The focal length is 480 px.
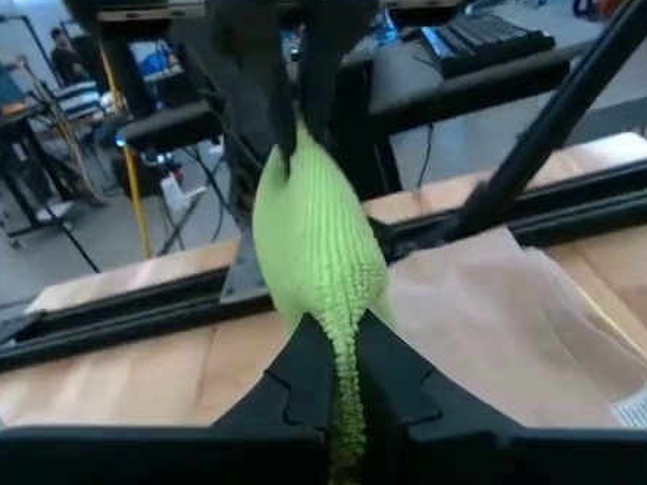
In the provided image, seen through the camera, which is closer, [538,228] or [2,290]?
[538,228]

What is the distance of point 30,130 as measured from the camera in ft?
12.263

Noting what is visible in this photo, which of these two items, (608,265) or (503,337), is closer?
(503,337)

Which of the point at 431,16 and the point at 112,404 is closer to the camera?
the point at 431,16

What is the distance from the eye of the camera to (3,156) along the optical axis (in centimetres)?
371.0

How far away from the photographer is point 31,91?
3918 mm

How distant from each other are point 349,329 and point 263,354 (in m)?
0.310

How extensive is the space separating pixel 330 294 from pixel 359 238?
0.72 inches

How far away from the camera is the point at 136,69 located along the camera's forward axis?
799 mm

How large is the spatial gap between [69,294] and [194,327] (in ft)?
0.806

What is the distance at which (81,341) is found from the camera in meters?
0.467

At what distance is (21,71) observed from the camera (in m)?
3.889

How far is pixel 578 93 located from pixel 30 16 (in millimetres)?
4937

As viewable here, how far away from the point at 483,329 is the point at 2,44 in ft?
16.391

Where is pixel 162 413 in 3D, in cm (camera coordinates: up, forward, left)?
(-13.3, 36.1, 12.6)

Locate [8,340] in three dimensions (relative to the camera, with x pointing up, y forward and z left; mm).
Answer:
(-106, 492, 343)

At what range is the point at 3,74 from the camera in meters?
3.830

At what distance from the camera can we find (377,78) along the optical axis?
83.7cm

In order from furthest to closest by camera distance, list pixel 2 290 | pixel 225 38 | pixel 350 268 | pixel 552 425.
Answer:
1. pixel 2 290
2. pixel 552 425
3. pixel 225 38
4. pixel 350 268

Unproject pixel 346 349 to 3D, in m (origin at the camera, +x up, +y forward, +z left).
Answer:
(-0.019, 0.085, -0.004)

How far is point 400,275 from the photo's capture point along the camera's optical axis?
14.26 inches

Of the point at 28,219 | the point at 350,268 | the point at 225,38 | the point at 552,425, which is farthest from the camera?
the point at 28,219

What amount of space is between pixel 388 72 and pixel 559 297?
25.10 inches
